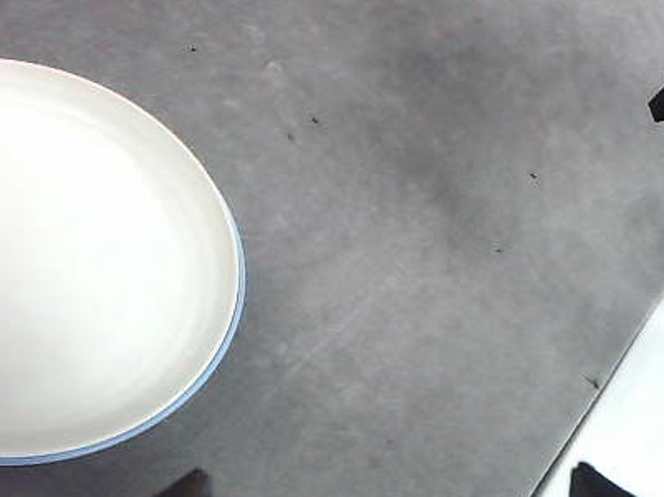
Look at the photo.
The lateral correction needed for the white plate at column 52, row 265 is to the left.
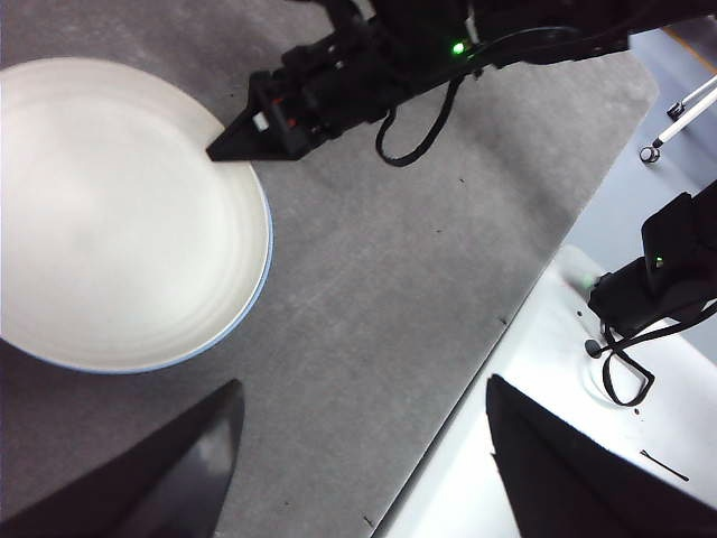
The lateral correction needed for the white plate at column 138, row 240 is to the left.
